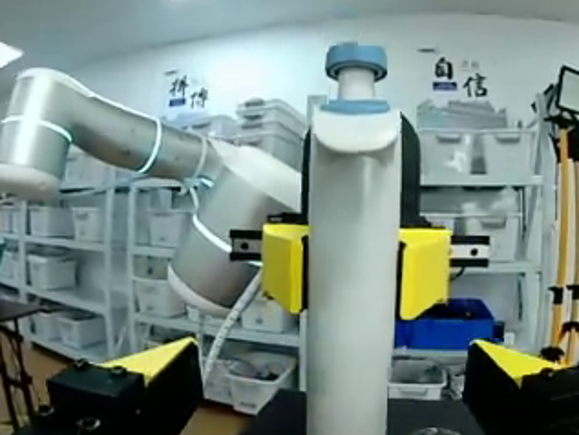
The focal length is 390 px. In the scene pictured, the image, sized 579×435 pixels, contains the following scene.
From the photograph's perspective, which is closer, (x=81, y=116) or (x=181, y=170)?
(x=81, y=116)

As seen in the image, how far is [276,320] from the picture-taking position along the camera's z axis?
200.9 centimetres

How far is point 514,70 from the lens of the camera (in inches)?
83.05

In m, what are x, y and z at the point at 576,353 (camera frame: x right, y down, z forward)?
(1.780, 0.890, 1.826)

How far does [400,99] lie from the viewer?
7.682ft

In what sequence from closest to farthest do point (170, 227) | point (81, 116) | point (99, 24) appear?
1. point (81, 116)
2. point (170, 227)
3. point (99, 24)

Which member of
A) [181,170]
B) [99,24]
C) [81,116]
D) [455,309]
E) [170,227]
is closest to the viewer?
[81,116]

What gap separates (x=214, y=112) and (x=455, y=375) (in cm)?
239.4

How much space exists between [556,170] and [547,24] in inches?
52.45

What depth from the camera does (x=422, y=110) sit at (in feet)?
7.47

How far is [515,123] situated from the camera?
82.22 inches

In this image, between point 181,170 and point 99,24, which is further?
point 99,24

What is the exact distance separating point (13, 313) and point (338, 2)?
2.55 m

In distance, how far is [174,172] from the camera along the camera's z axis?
69.5cm

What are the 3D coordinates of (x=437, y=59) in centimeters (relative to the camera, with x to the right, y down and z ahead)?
(96.3, -105.8, 227.5)

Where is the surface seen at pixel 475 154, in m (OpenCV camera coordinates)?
(0.932, -0.319, 1.762)

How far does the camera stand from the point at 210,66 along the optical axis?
280.5cm

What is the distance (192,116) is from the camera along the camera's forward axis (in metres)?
2.81

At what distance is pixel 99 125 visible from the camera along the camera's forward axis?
1.785 feet

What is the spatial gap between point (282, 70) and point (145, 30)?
1.22 metres

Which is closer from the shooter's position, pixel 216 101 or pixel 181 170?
pixel 181 170

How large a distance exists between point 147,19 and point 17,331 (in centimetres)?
236.5

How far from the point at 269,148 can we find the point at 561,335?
1.88 m
